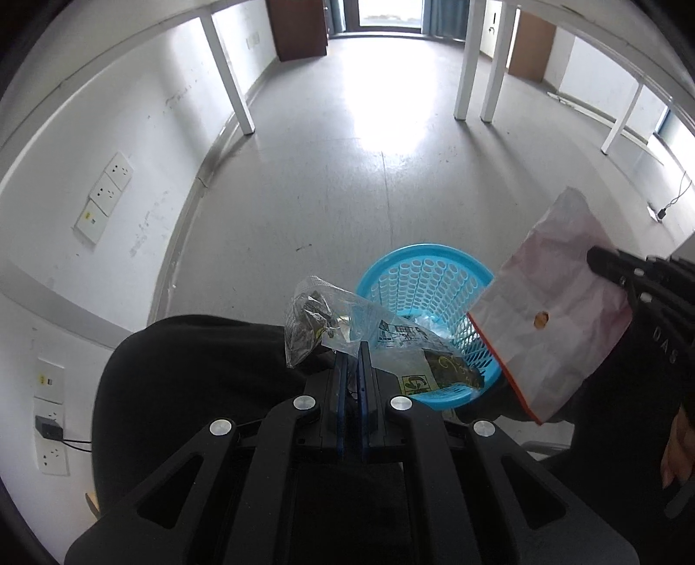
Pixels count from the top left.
* **greater camera distance (the point at (489,230), the point at (132,198)):** the point at (489,230)
* **the grey floor near (347,173) camera depth:** 88.1 centimetres
* **blue perforated basket visible:** true
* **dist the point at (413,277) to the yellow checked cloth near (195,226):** not in frame
